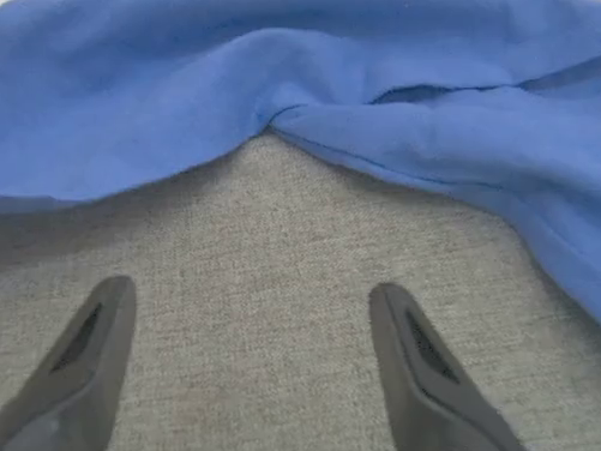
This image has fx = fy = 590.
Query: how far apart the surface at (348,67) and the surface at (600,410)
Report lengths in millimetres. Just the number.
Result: 115
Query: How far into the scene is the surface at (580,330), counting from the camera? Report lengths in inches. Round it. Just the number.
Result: 5
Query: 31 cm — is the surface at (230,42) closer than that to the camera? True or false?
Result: True
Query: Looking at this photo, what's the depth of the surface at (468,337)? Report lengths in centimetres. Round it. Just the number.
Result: 14
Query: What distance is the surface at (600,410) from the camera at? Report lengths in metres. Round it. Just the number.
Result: 0.12
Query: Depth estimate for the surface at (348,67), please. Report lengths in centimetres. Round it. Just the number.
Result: 19
